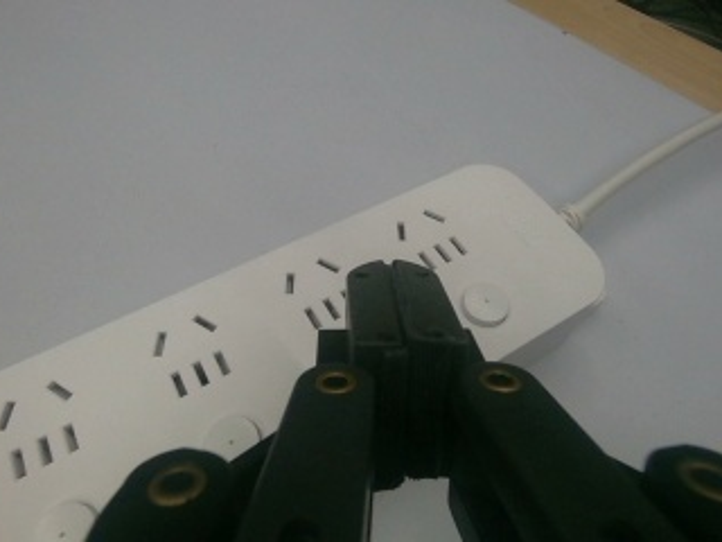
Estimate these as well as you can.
the point at (x=522, y=138) to the round button near (x=483, y=303) straight line	121 millimeters
d(the point at (x=251, y=310), the power strip near (x=118, y=378))	41 millimeters
distance from camera to the round button near (x=483, y=303)	151 millimeters
the power strip near (x=118, y=378) camera distance	131 millimeters
estimated 3D distance, the point at (x=100, y=86) to the point at (x=208, y=344)	179 millimeters
point-to-point distance the point at (x=150, y=330)–the point at (x=337, y=107)	153 millimeters
the point at (x=522, y=138) distance from lens	239 millimeters
lens-to-point at (x=251, y=310) distance	145 millimeters
